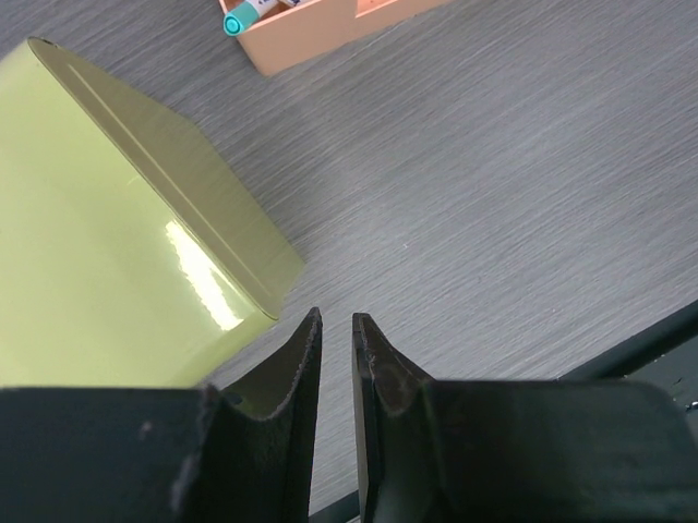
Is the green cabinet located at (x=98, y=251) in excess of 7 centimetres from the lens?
Yep
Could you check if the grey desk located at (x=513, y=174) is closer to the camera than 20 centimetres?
Nope
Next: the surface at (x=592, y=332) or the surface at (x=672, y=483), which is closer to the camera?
That's the surface at (x=672, y=483).
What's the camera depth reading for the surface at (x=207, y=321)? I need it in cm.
18.0 centimetres, roughly.
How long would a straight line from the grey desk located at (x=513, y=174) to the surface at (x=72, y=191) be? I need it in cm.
Looks like 31.7 centimetres.
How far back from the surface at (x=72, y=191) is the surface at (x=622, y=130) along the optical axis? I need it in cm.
It's 19.2 centimetres farther away.
